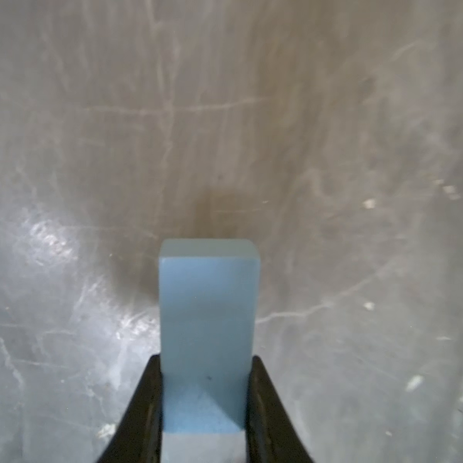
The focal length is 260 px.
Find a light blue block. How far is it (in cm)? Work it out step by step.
Position in the image: (209, 271)
Edges: (160, 336), (252, 336)
Apparent span = 252 − 160 = 92 px
Actual span ≈ 2.7 cm
Distance from the camera = focal length × actual span / apparent span = 260 × 2.7 / 92 = 7.6 cm
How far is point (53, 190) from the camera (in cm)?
10.2
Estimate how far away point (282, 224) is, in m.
0.119
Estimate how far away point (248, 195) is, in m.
0.114
